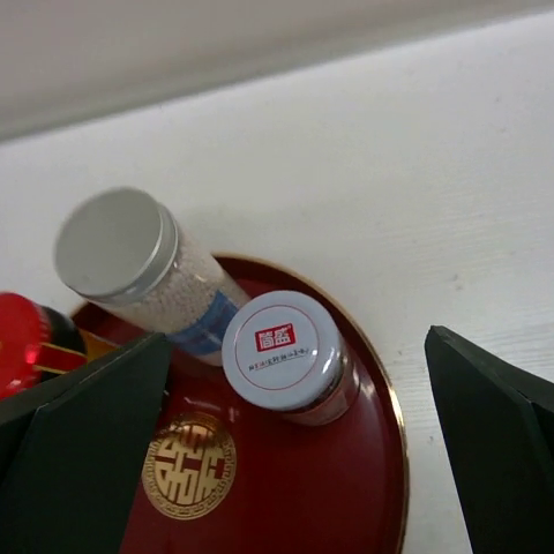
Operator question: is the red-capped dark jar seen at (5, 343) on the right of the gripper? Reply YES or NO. NO
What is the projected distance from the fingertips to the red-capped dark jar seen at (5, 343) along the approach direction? The gripper's remaining advance to be level with the red-capped dark jar seen at (5, 343) is 0.038 metres.
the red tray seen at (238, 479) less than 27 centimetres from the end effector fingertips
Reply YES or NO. YES
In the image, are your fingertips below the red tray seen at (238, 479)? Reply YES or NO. NO.
